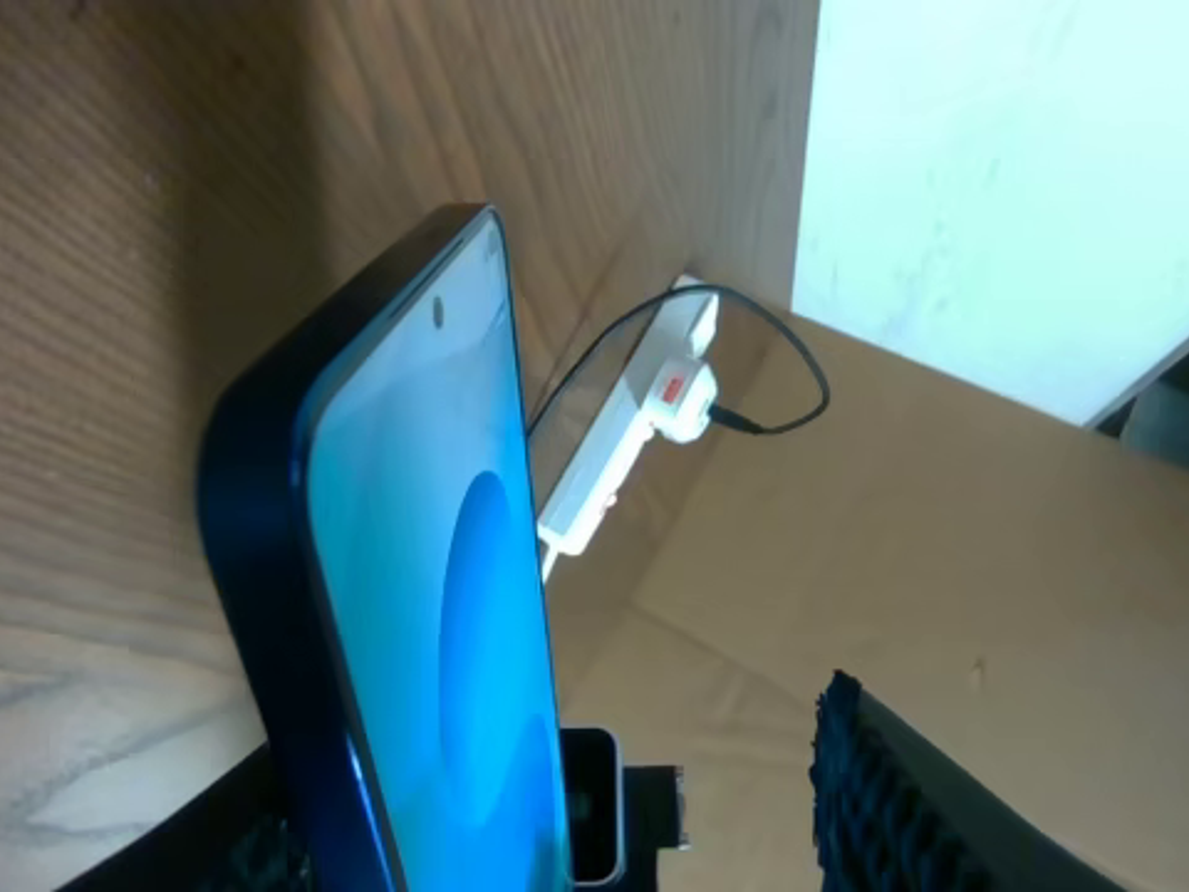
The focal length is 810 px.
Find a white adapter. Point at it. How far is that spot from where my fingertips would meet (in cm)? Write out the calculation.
Where the fingertips would meet: pixel (602, 731), depth ≈ 9.5 cm
White adapter: pixel (662, 395), depth ≈ 52.8 cm
Forward = object depth - fingertip depth = 52.8 - 9.5 = 43.3 cm
Right of the fingertips ≈ 3.5 cm
Down from the fingertips ≈ -6.8 cm
Straight-line distance = √(forward² + right² + down²) = √(43.3² + 3.5² + (-6.8)²) = 44.0 cm
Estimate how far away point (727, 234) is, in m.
0.620
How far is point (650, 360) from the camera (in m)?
0.549
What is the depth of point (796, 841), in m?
0.845
